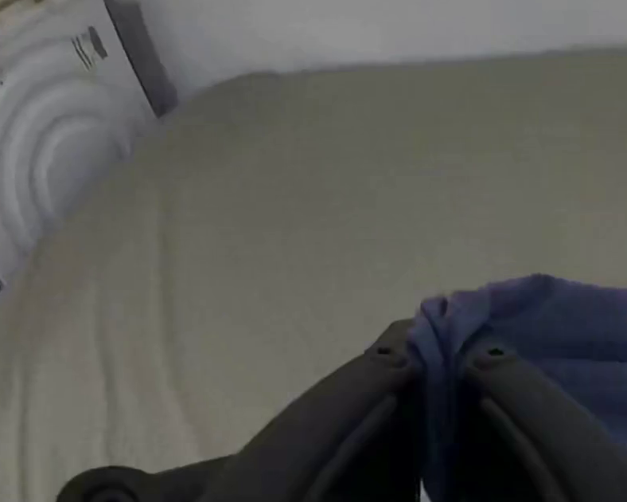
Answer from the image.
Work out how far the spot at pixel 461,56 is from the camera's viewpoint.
roughly 29.8 in
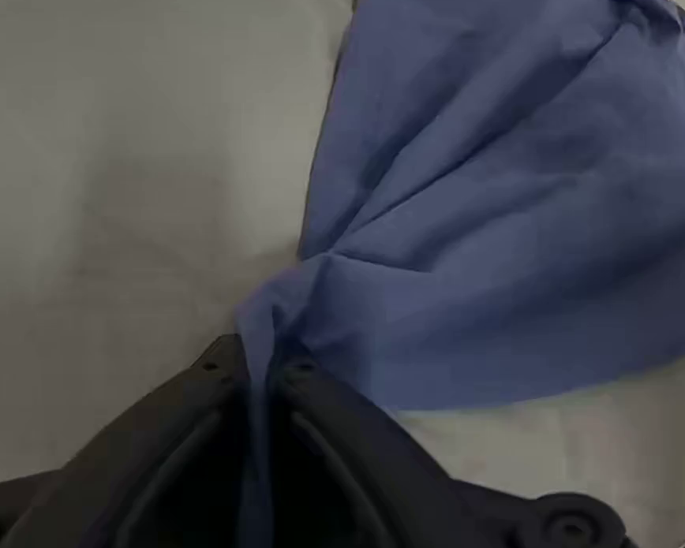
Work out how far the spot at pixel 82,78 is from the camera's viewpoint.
roughly 5.1 in
